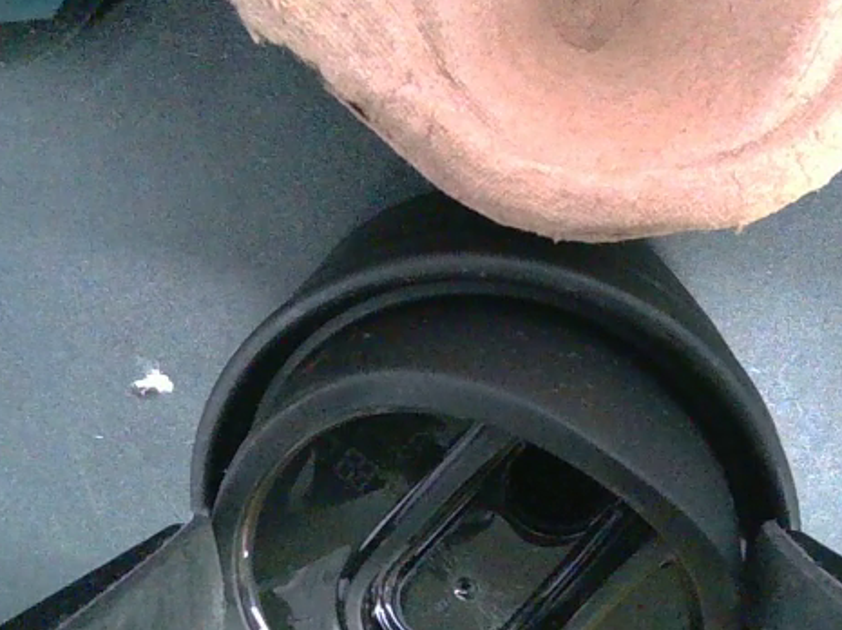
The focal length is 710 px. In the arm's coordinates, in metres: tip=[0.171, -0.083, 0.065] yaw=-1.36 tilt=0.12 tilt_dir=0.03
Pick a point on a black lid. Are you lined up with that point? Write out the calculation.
Black lid: at (480, 603)
Going straight down, the gripper lands at: (486, 551)
Error right in the picture ≈ -0.001 m
Error up in the picture ≈ -0.009 m
Picture right, in the arm's axes = (cos(yaw), sin(yaw)) = (cos(-1.36), sin(-1.36)) = (0.209, -0.978)
Picture up, in the arm's axes = (-sin(yaw), cos(yaw)) = (0.978, 0.209)
Move = error right × picture right + error up × picture up = -0.001 × (0.209, -0.978) + (-0.009) × (0.978, 0.209) = (-0.009, -0.001) m
Target = tip + move = (0.171, -0.083) + (-0.009, -0.001) = (0.162, -0.084) m
Length of the move = √((-0.009)² + (-0.001)²) = 0.009 m
Lined up (within 0.02 m)? 0.009 < 0.02, so yes
